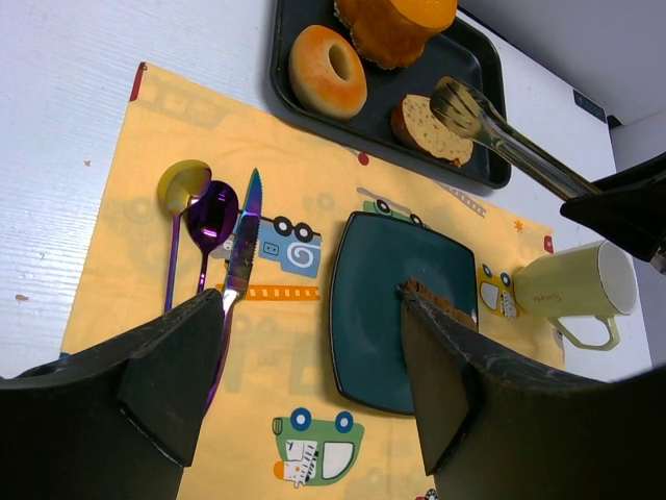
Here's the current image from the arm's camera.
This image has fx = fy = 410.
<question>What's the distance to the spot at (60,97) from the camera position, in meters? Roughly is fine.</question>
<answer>About 0.30 meters</answer>
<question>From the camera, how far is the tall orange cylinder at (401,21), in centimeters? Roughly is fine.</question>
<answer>About 41 centimeters</answer>
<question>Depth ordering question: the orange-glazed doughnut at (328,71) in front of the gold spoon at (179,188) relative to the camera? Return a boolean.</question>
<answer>False</answer>
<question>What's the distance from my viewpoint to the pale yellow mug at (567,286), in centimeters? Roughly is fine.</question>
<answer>About 44 centimeters</answer>
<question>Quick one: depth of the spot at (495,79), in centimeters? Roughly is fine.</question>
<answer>About 57 centimeters</answer>
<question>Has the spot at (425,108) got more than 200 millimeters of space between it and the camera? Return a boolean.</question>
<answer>True</answer>
